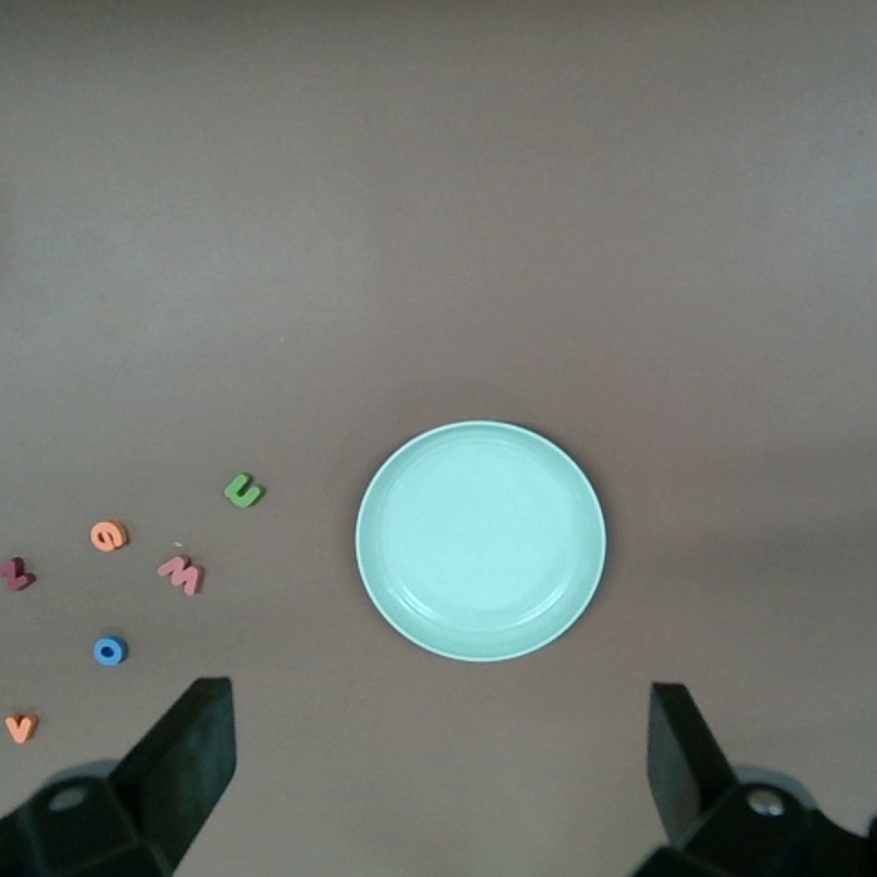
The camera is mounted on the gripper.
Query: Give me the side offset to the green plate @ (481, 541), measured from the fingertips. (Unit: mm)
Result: Right: 4 millimetres
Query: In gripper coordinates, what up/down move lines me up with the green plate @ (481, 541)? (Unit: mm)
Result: Down: 71 millimetres
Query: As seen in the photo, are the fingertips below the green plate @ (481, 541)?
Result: Yes
